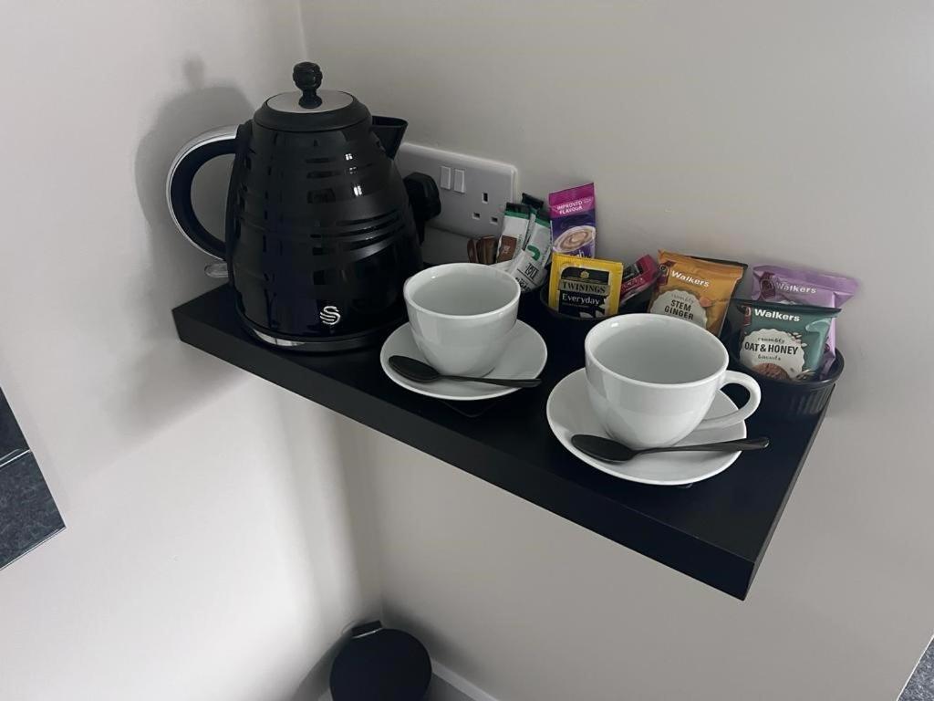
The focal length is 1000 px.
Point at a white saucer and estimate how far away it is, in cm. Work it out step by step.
Location: (640, 466)
Opposite edges: (547, 413), (732, 463)
Apparent span = sqrt((732 - 547)**2 + (463 - 413)**2) = 192 px
Actual span ~ 14.7 cm
Distance from the camera = focal length * actual span / apparent span = 1000 * 14.7 / 192 = 76.6 cm
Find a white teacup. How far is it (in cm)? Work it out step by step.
Location: (658, 380)
Opposite edges: (586, 360), (757, 403)
Apparent span = sqrt((757 - 586)**2 + (403 - 360)**2) = 176 px
Actual span ~ 13.2 cm
Distance from the camera = focal length * actual span / apparent span = 1000 * 13.2 / 176 = 75.0 cm
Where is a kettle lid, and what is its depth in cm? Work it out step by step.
Location: (310, 105)
Opposite edges: (260, 108), (365, 106)
Apparent span = sqrt((365 - 260)**2 + (108 - 106)**2) = 105 px
Actual span ~ 8.7 cm
Distance from the camera = focal length * actual span / apparent span = 1000 * 8.7 / 105 = 82.9 cm
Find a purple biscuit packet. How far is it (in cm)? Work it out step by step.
Location: (804, 294)
Opposite edges: (753, 267), (839, 308)
Apparent span = sqrt((839 - 753)**2 + (308 - 267)**2) = 95 px
Actual span ~ 7.4 cm
Distance from the camera = focal length * actual span / apparent span = 1000 * 7.4 / 95 = 77.9 cm
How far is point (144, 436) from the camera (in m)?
0.98
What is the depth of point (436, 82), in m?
0.92
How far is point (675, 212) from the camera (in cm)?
84.1
